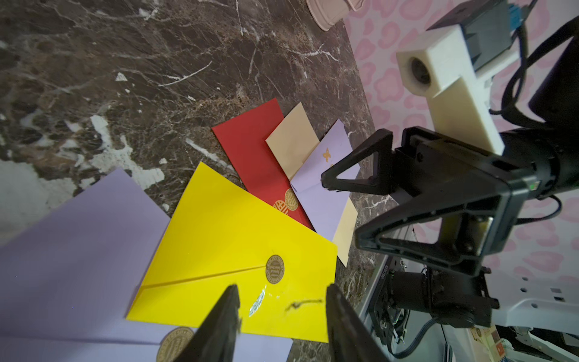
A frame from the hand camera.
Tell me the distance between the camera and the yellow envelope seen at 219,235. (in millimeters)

177 millimeters

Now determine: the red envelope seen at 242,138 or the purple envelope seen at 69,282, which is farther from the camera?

the red envelope

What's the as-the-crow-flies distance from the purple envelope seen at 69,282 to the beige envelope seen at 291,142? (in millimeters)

228 millimeters

